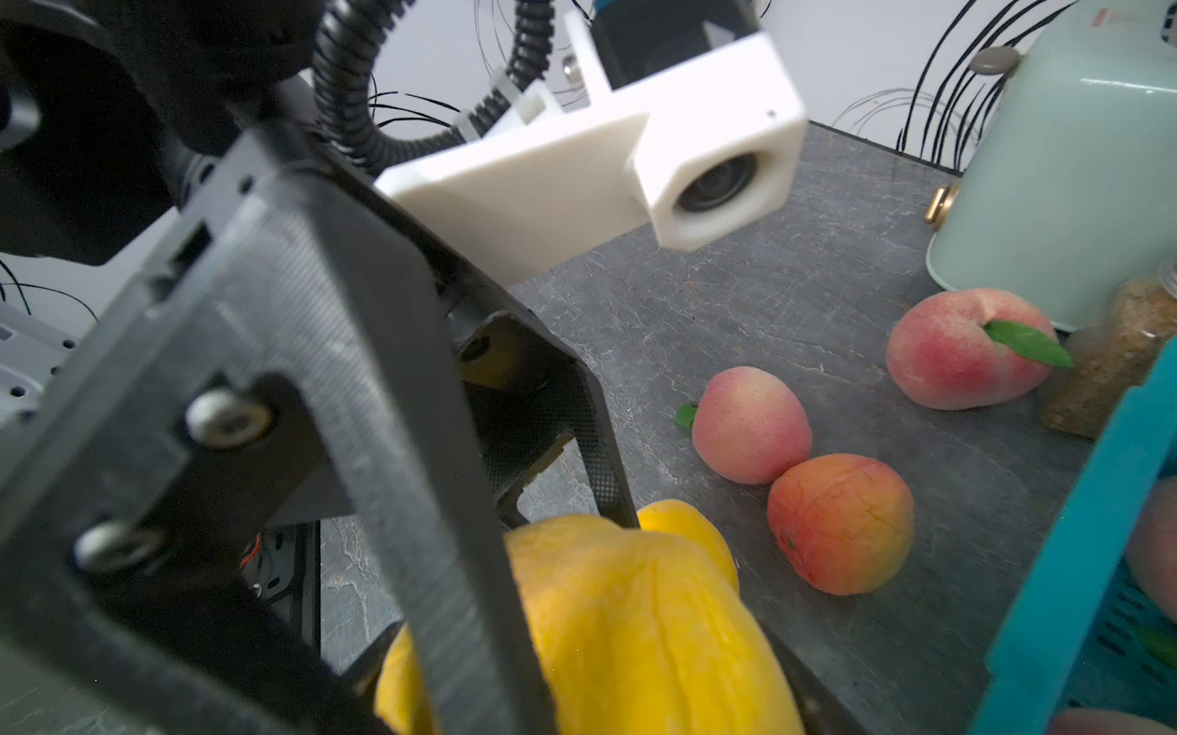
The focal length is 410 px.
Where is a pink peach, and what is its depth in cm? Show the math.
Pixel: (754, 437)
Edge pixels: (700, 456), (795, 395)
Span in the image = √((795 − 700)² + (456 − 395)²) = 113 px
Physical span ≈ 7.0 cm
Distance = focal length × physical span ÷ span in the image = 410 × 7.0 ÷ 113 = 25.4 cm
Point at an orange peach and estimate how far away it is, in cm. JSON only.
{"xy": [840, 501], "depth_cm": 21.5}
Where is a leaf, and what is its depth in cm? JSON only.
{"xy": [1015, 335], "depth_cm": 24.2}
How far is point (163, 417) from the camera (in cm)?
4.6
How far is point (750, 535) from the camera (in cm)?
27.6
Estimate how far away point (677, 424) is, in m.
0.339
